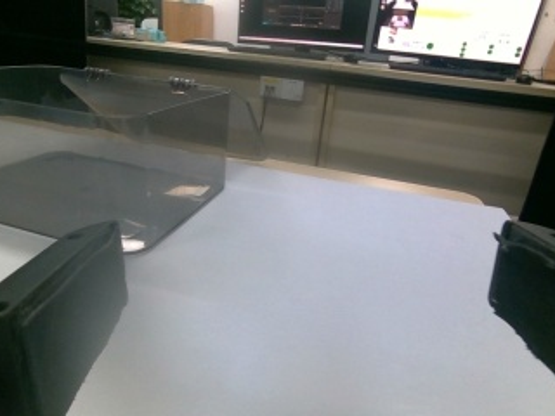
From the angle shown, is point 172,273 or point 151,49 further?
point 151,49

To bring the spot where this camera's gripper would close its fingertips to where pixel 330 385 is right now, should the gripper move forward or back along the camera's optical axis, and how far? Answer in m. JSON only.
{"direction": "forward", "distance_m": 0.068}

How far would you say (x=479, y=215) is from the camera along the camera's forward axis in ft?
1.243

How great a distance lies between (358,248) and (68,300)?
253mm

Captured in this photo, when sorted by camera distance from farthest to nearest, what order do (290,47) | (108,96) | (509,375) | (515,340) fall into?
(290,47) → (108,96) → (515,340) → (509,375)

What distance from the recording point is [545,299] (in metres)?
0.075

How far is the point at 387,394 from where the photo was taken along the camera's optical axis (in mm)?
179

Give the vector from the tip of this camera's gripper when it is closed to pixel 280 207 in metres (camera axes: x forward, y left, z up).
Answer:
(0.243, 0.005, 0.007)

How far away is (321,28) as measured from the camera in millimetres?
1689

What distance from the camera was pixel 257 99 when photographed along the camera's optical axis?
4.972 feet

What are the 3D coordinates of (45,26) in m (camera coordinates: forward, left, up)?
(1.258, 0.788, 0.618)

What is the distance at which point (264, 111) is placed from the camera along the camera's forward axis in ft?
5.024

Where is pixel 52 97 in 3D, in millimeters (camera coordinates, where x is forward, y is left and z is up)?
(421, 255, 125)

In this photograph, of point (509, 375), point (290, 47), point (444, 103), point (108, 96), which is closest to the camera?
point (509, 375)

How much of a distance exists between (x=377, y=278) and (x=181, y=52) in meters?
1.416

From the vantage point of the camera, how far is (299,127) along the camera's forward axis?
1536 millimetres

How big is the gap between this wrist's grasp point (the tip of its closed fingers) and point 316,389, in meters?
0.104

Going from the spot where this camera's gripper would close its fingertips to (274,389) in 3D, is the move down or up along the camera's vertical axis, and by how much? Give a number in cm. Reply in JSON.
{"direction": "down", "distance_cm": 7.9}

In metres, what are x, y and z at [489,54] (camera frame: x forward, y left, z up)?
(1.532, -0.863, 0.625)

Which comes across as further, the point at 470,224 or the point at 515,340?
the point at 470,224

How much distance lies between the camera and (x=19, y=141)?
24.8 cm

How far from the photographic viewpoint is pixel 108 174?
9.47 inches

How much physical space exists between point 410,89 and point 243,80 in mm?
691

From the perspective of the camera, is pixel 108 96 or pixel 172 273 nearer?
pixel 172 273

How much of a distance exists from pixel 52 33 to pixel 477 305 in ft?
4.948

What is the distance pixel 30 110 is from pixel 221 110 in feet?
0.492

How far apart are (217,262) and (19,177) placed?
0.152 meters
